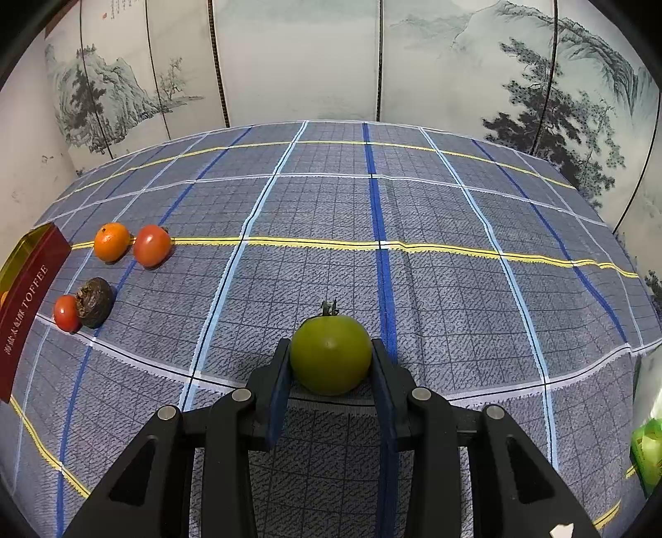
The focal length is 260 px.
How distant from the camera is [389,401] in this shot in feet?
0.247

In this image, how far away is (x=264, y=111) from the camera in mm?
653

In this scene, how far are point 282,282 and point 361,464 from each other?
4.42 inches

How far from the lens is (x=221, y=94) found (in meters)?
0.596

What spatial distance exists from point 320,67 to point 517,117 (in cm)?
57.9

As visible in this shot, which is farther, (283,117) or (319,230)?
(283,117)

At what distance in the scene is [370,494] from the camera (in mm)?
79

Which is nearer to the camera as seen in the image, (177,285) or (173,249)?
(177,285)

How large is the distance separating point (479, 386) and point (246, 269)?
0.159 m

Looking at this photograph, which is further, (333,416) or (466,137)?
(466,137)

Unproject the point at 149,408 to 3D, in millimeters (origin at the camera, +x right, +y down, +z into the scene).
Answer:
(-100, 71, 102)

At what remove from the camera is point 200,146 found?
35.3cm

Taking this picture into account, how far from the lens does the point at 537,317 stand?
0.428 ft

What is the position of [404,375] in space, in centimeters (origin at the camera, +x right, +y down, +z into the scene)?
(2.9, 3.6, 8.9)

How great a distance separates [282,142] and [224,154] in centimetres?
8.7

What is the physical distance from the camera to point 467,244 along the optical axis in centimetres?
17.6

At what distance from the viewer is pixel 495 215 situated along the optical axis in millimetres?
203

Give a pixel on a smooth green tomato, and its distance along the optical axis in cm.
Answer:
(330, 359), 9.5 cm
